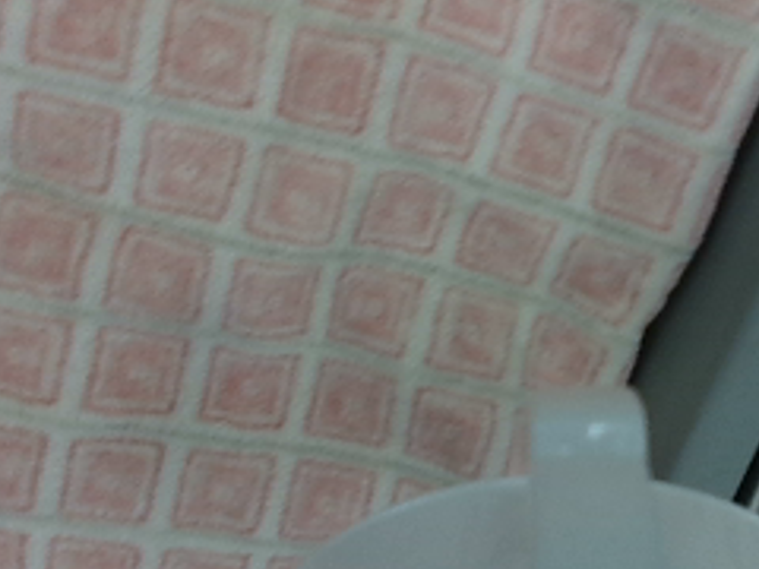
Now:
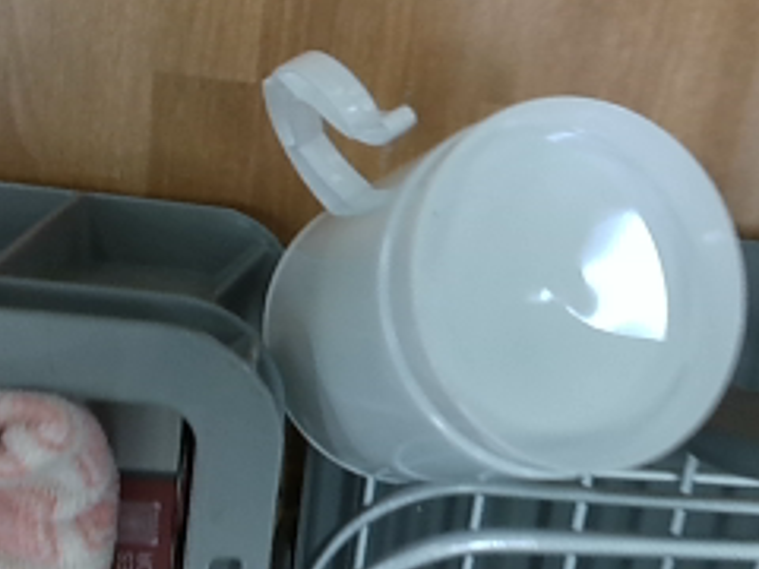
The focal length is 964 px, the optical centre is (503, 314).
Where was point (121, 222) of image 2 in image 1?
out of view
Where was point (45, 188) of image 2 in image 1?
out of view
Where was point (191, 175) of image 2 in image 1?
out of view
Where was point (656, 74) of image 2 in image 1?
out of view
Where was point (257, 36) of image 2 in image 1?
out of view
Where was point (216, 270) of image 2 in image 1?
out of view
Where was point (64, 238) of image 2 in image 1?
out of view
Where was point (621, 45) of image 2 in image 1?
out of view
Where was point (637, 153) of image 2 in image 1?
out of view
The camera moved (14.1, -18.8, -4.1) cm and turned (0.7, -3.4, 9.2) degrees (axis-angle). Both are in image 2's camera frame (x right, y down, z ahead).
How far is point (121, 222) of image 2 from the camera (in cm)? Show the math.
Match in image 1: out of view, so can't triangulate
Depth ≈ 26.6 cm
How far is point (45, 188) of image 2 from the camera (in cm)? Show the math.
Match in image 1: out of view, so can't triangulate
Depth ≈ 25.9 cm
